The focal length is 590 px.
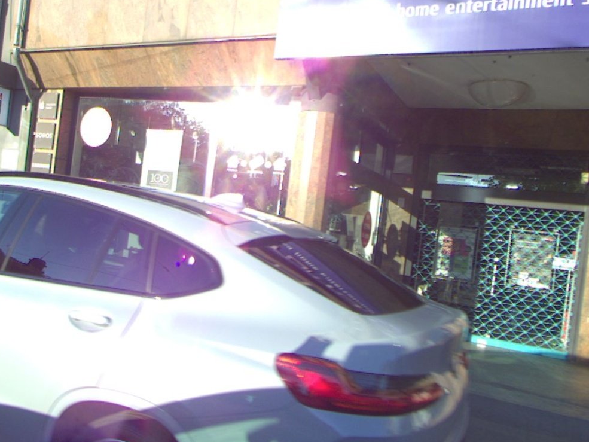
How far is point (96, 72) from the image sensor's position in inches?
327

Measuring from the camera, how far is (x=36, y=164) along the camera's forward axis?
8.96 metres

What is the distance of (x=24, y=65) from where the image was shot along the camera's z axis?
28.6ft

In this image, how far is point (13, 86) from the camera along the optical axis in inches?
357

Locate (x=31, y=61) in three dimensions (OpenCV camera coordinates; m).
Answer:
(-4.05, -2.39, 8.63)

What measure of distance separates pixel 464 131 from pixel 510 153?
79 cm

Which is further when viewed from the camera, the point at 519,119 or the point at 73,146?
the point at 519,119

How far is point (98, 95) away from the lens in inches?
350

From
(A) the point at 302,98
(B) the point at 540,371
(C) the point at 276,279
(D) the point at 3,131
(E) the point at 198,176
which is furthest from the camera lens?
(E) the point at 198,176

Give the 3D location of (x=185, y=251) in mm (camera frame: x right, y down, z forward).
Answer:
(-445, 119, 2367)

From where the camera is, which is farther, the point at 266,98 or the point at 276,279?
the point at 266,98

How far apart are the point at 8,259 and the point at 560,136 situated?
30.3ft

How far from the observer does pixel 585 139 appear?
32.3 feet

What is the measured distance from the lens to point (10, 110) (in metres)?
9.20

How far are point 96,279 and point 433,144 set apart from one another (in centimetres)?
888

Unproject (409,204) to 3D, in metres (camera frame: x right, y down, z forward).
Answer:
(1.93, -0.26, 10.68)

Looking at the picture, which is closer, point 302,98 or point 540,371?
point 302,98

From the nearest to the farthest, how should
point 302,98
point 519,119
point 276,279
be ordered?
point 276,279 → point 302,98 → point 519,119

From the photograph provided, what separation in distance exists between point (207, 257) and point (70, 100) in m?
7.66

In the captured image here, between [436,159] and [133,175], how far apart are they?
655cm

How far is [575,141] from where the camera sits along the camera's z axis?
9877 millimetres

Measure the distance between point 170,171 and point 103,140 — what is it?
3.74 ft

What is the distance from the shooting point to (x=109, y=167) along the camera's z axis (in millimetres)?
9830
